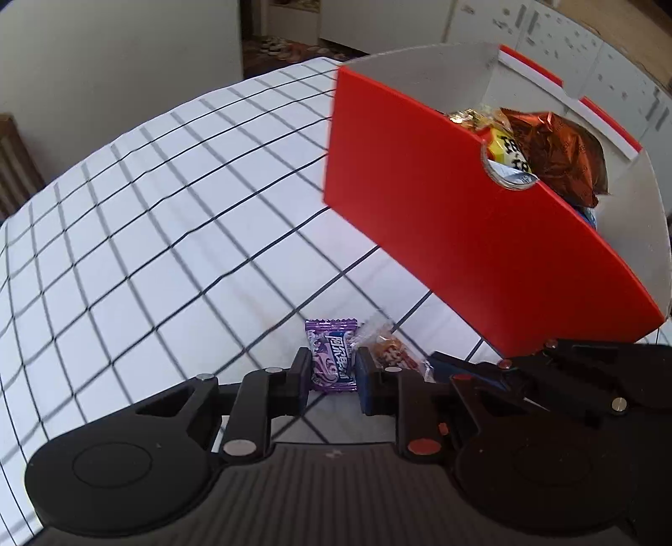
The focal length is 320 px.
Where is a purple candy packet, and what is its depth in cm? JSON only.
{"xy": [327, 336], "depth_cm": 15.9}
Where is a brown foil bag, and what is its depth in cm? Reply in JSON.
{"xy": [563, 154], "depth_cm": 16.9}
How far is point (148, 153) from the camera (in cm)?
24.9
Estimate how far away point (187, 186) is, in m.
0.23
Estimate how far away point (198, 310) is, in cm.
18.0
